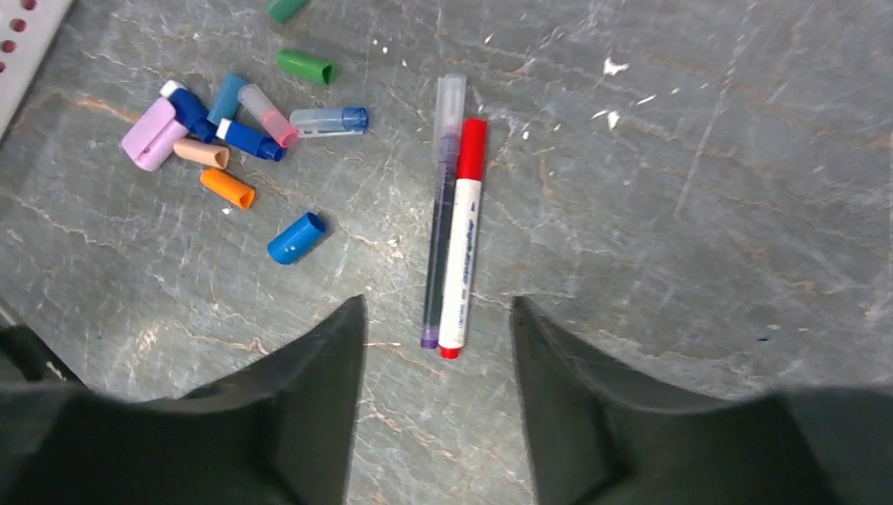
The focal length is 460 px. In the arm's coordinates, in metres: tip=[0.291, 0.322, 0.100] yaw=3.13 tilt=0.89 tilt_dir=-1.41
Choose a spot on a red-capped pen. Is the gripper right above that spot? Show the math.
Red-capped pen: pixel (460, 254)
Going straight down, the gripper lands at: (477, 283)
Error right in the image ≈ -0.007 m
Error up in the image ≈ 0.016 m
Image right, in the arm's axes = (cos(yaw), sin(yaw)) = (cos(3.13), sin(3.13)) = (-1.000, 0.012)
Image up, in the arm's axes = (-sin(yaw), cos(yaw)) = (-0.012, -1.000)
Move = error right × image right + error up × image up = -0.007 × (-1.000, 0.012) + 0.016 × (-0.012, -1.000) = (0.007, -0.016) m
Target = tip + move = (0.291, 0.322) + (0.007, -0.016) = (0.298, 0.306) m
Length of the move = √(0.007² + (-0.016)²) = 0.017 m
Lined up (within 0.02 m)? 0.017 < 0.02, so yes
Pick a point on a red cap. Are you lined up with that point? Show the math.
Red cap: pixel (474, 147)
Going straight down, the gripper lands at: (477, 283)
Error right in the image ≈ 0.000 m
Error up in the image ≈ 0.069 m
Image right, in the arm's axes = (cos(yaw), sin(yaw)) = (cos(3.13), sin(3.13)) = (-1.000, 0.012)
Image up, in the arm's axes = (-sin(yaw), cos(yaw)) = (-0.012, -1.000)
Move = error right × image right + error up × image up = 0.000 × (-1.000, 0.012) + 0.069 × (-0.012, -1.000) = (-0.001, -0.069) m
Target = tip + move = (0.291, 0.322) + (-0.001, -0.069) = (0.290, 0.253) m
Length of the move = √((-0.001)² + (-0.069)²) = 0.069 m
Lined up (within 0.02 m)? 0.069 ≥ 0.02, so no
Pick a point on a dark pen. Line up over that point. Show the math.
Dark pen: pixel (437, 233)
Going straight down, the gripper lands at: (477, 283)
Error right in the image ≈ -0.019 m
Error up in the image ≈ 0.027 m
Image right, in the arm's axes = (cos(yaw), sin(yaw)) = (cos(3.13), sin(3.13)) = (-1.000, 0.012)
Image up, in the arm's axes = (-sin(yaw), cos(yaw)) = (-0.012, -1.000)
Move = error right × image right + error up × image up = -0.019 × (-1.000, 0.012) + 0.027 × (-0.012, -1.000) = (0.019, -0.027) m
Target = tip + move = (0.291, 0.322) + (0.019, -0.027) = (0.310, 0.295) m
Length of the move = √(0.019² + (-0.027)²) = 0.033 m
Lined up before moving (within 0.02 m)? 0.033 ≥ 0.02, so no
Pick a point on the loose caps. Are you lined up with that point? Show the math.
Loose caps: pixel (226, 126)
Going straight down, the gripper lands at: (477, 283)
Error right in the image ≈ -0.140 m
Error up in the image ≈ 0.086 m
Image right, in the arm's axes = (cos(yaw), sin(yaw)) = (cos(3.13), sin(3.13)) = (-1.000, 0.012)
Image up, in the arm's axes = (-sin(yaw), cos(yaw)) = (-0.012, -1.000)
Move = error right × image right + error up × image up = -0.140 × (-1.000, 0.012) + 0.086 × (-0.012, -1.000) = (0.139, -0.088) m
Target = tip + move = (0.291, 0.322) + (0.139, -0.088) = (0.430, 0.234) m
Length of the move = √(0.139² + (-0.088)²) = 0.165 m
Lined up (within 0.02 m)? 0.165 ≥ 0.02, so no
